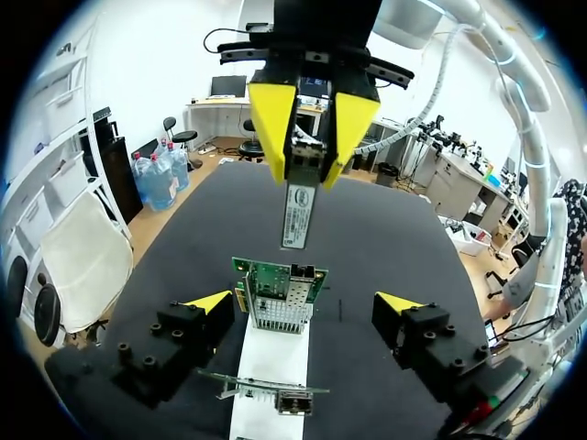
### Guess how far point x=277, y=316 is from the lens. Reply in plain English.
17.5cm or so.

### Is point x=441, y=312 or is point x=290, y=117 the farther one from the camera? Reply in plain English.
Point x=290, y=117 is deeper.

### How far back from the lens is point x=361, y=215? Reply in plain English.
About 43.1cm from the camera.

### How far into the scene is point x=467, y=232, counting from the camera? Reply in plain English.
146.3cm, roughly.

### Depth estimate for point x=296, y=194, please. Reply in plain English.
10.5cm from the camera.

